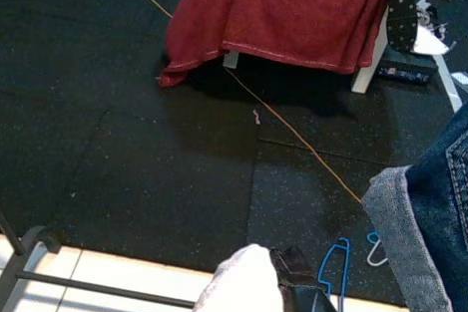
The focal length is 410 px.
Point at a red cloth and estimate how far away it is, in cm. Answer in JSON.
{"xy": [281, 19], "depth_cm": 105.6}
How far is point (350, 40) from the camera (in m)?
1.085
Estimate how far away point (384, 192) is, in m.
0.258
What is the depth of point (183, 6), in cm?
121.2
